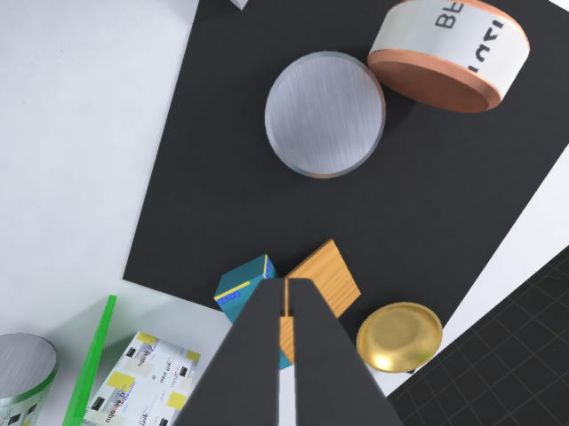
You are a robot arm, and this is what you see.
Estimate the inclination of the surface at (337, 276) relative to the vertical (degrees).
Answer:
roughly 57 deg
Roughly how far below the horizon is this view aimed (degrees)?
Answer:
roughly 73 deg
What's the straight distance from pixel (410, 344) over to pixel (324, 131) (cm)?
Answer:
roughly 24 cm
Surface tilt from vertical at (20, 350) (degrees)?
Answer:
roughly 0 deg
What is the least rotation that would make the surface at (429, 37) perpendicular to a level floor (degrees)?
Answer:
roughly 56 deg
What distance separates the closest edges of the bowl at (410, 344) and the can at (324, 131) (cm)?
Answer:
roughly 13 cm
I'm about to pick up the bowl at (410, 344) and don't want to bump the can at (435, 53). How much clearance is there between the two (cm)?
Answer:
roughly 17 cm
